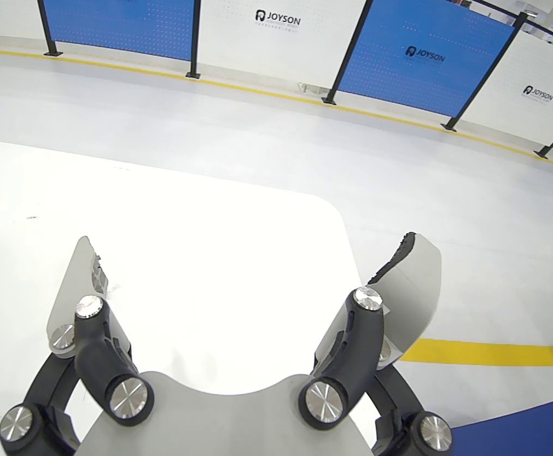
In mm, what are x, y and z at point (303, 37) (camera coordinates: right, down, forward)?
(216, -1611, 2169)

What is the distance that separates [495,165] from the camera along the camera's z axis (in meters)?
2.584

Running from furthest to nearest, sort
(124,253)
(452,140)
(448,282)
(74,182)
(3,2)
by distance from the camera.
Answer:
(452,140) → (3,2) → (448,282) → (74,182) → (124,253)

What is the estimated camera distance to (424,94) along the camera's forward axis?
8.853 feet

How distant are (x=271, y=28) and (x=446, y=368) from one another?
253.1 cm

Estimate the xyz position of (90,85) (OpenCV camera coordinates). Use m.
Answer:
(-1.425, -1.087, 1.752)

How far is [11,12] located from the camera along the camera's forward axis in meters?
1.676

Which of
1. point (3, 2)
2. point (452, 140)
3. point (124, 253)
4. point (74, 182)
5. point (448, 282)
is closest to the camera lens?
point (124, 253)

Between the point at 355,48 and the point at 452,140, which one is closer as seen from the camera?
the point at 355,48

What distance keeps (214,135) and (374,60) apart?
1763 mm

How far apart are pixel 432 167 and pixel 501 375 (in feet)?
5.045

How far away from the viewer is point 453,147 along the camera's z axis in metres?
2.621

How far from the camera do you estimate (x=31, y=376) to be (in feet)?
0.632

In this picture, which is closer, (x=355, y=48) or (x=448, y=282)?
(x=448, y=282)

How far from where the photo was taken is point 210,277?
1.002ft

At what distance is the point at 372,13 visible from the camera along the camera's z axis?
7.101ft

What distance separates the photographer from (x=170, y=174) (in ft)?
1.331

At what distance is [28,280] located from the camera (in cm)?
24.1

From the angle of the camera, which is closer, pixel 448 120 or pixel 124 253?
pixel 124 253

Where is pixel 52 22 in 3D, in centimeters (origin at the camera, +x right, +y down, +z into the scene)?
(-186.8, -173.8, 179.0)

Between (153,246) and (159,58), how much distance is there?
252.1 cm

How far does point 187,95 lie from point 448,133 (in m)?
2.642

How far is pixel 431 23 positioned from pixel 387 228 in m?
2.046
